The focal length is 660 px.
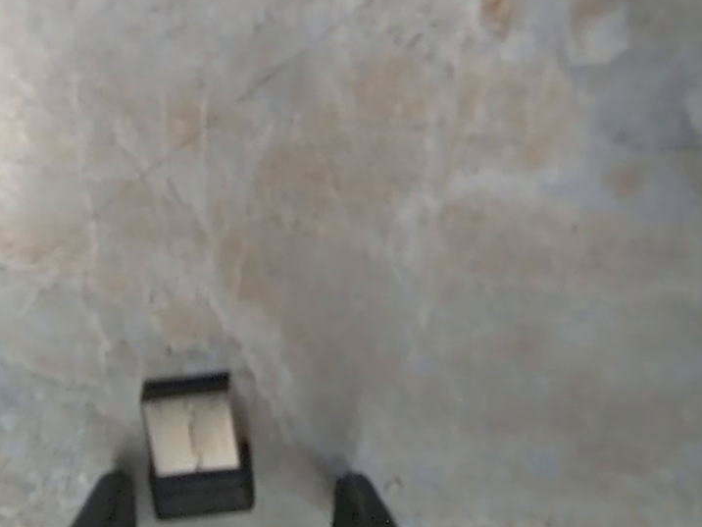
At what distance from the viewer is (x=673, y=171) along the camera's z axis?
0.289 ft

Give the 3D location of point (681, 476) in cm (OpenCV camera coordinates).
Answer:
(5.0, 3.0, 12.2)

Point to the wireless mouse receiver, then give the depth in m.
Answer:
[195,446], 0.094 m

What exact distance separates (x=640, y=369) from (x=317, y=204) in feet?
0.18

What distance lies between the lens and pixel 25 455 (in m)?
0.10

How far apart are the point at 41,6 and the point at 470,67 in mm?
47

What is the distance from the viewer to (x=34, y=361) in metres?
0.09

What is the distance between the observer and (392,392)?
10.2 cm

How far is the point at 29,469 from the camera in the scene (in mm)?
98

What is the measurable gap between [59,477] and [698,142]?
97 mm

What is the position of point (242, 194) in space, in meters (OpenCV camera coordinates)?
(-0.014, -0.008, 0.078)

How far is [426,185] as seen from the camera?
8.3 centimetres

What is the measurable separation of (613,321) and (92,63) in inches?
3.02

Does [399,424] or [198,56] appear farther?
[399,424]

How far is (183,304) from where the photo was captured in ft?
0.28

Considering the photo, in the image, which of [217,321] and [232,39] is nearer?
[232,39]

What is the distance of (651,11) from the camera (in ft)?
0.25
